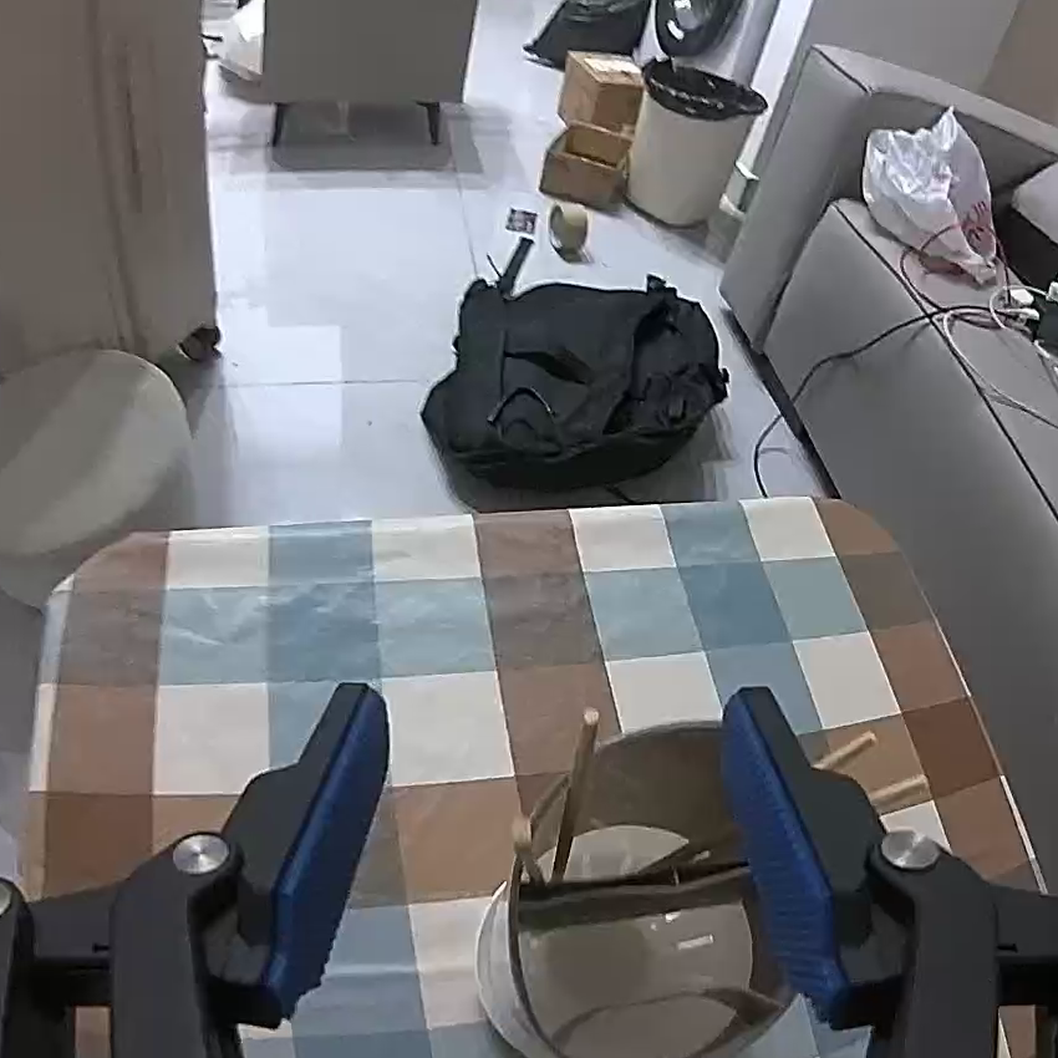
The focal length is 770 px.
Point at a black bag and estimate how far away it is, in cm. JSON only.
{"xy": [578, 391], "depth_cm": 96.8}
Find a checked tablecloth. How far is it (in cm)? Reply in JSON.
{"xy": [426, 665], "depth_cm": 41.8}
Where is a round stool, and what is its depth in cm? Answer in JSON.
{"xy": [66, 466], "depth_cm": 63.8}
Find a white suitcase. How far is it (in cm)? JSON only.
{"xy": [42, 105], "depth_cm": 54.0}
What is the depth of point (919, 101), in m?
0.84
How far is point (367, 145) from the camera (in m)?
1.49
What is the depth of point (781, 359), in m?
1.12
